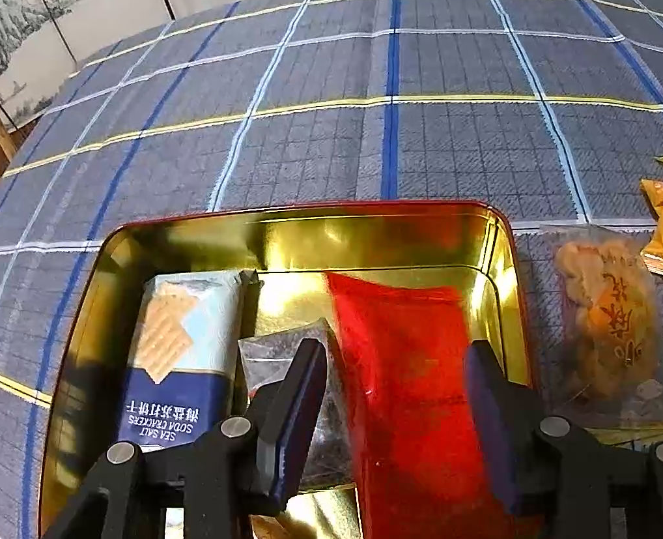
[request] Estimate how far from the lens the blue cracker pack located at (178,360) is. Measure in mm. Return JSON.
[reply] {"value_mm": 163}
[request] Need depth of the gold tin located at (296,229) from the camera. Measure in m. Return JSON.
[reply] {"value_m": 0.161}
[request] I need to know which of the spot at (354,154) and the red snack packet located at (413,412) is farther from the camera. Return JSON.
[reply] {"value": "spot at (354,154)"}
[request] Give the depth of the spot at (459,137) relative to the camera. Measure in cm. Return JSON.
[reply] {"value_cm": 22.0}
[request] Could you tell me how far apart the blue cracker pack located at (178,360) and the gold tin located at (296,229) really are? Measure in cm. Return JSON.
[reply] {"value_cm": 7.6}
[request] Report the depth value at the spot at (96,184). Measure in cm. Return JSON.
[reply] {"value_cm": 28.0}
